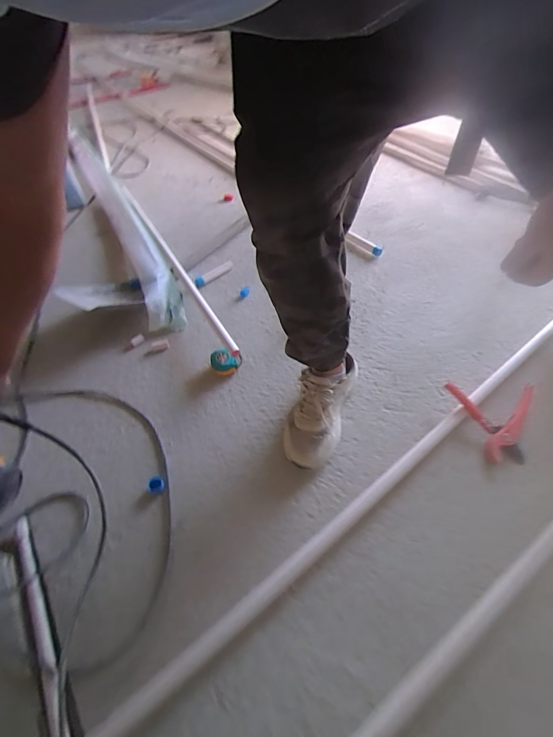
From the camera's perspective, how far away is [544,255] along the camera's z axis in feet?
1.461

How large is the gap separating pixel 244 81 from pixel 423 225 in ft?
3.693

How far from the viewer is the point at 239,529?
65.4 centimetres

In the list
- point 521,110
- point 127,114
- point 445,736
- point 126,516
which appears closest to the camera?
point 521,110

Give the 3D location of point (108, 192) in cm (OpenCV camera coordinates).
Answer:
(-68.6, -71.6, 144.5)

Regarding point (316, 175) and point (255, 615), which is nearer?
point (316, 175)

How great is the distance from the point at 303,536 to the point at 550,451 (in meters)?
0.519

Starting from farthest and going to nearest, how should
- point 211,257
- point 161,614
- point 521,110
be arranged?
point 211,257 > point 161,614 > point 521,110

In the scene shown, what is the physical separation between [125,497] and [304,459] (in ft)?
1.202

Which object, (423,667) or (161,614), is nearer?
(423,667)

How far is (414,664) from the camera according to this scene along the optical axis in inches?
20.62

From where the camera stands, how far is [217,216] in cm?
143.0

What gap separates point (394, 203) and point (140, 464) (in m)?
1.247

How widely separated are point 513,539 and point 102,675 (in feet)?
2.280

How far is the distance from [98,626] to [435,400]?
769 mm

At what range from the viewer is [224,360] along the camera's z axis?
2.853ft

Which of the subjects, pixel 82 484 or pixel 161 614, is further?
pixel 82 484

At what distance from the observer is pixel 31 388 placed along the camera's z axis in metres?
0.857

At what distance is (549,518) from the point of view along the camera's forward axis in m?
0.634

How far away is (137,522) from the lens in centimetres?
68.0

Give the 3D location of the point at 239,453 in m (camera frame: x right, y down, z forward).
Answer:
(-0.078, 0.180, 0.746)

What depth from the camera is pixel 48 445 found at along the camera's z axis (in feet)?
2.631

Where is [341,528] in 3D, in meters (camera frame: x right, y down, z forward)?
(0.119, 0.292, 0.647)
